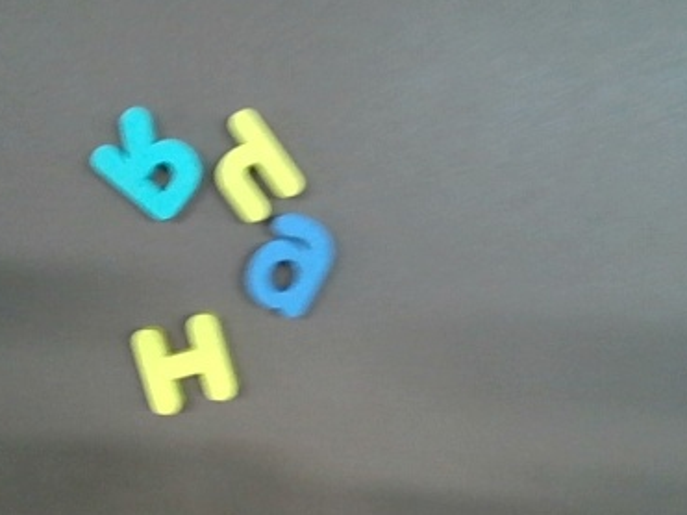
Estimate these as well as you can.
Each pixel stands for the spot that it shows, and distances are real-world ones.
Q: Calculate the distance from the spot at pixel column 554, row 402 to the spot at pixel column 273, row 236.
A: 4.6 inches
Q: Camera distance of the spot at pixel column 123, row 263?
A: 9.8 inches
Q: Checking: how far is the spot at pixel column 271, row 260 from my camera right now?
A: 9.6 inches
Q: Depth reading at the spot at pixel column 273, row 236?
A: 9.9 inches
Q: How far away does the spot at pixel column 554, row 402 sit from the point where this was shot?
A: 10.4 inches
Q: What is the distance between the camera and the spot at pixel column 543, row 495?
A: 10.6 inches
